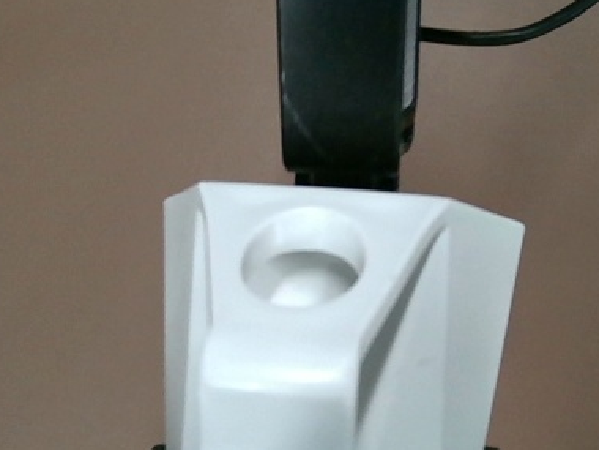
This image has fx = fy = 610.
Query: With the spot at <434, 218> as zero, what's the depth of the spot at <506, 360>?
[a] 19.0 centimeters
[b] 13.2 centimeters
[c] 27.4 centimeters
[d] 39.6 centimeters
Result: d
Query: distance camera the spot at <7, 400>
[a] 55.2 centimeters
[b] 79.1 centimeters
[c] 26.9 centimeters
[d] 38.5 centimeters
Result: a
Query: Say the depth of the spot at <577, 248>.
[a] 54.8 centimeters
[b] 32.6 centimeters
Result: a
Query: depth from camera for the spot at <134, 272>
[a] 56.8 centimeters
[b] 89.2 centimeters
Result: a
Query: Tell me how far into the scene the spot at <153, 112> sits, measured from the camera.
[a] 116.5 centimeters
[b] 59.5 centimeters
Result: b
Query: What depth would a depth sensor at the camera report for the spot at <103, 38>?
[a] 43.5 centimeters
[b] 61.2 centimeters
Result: b
